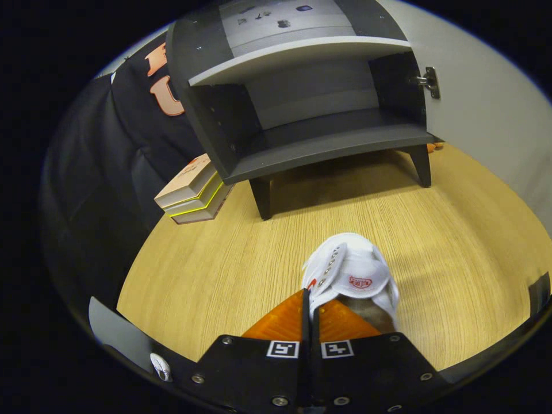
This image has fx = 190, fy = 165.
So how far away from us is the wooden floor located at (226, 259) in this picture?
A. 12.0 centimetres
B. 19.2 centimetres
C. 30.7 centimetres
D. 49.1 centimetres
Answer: C. 30.7 centimetres
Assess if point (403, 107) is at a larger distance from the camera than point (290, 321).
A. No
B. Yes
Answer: B. Yes
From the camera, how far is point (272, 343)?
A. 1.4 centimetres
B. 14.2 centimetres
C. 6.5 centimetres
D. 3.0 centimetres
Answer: C. 6.5 centimetres
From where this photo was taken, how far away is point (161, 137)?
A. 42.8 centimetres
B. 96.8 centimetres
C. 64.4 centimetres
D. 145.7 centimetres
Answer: C. 64.4 centimetres
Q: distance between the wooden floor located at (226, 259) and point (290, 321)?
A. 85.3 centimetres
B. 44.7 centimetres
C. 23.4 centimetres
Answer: C. 23.4 centimetres
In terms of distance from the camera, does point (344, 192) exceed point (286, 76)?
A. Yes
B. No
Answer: B. No
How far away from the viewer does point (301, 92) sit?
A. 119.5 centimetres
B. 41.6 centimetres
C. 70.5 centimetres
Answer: B. 41.6 centimetres
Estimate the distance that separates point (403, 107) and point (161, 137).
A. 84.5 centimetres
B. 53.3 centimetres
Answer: A. 84.5 centimetres
